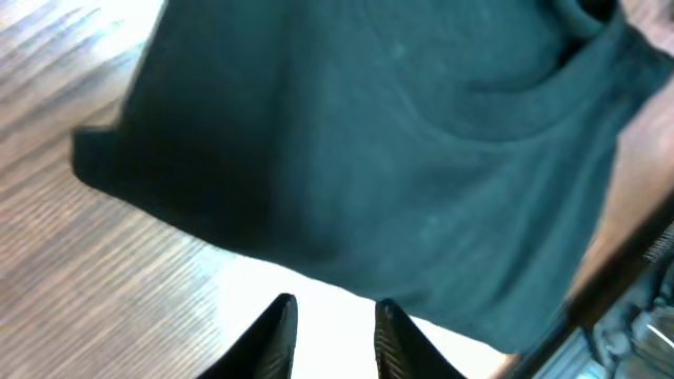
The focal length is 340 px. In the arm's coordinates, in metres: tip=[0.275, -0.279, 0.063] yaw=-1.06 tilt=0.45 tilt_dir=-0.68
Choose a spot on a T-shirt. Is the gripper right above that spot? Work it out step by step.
T-shirt: at (369, 138)
Spot straight below the gripper: (273, 222)
Offset right in the image ~ 0.048 m
Offset up in the image ~ 0.036 m
Image right, in the arm's axes = (cos(yaw), sin(yaw)) = (cos(-1.06), sin(-1.06)) = (0.489, -0.872)
Image up, in the arm's axes = (-sin(yaw), cos(yaw)) = (0.872, 0.489)
Move = offset right * image right + offset up * image up = 0.048 * (0.489, -0.872) + 0.036 * (0.872, 0.489) = (0.055, -0.024) m
Target = tip + move = (0.275, -0.279) + (0.055, -0.024) = (0.330, -0.303) m
Distance to move = sqrt(0.055**2 + (-0.024)**2) = 0.060 m
Lined up (within 0.02 m)? 0.060 >= 0.02, so no
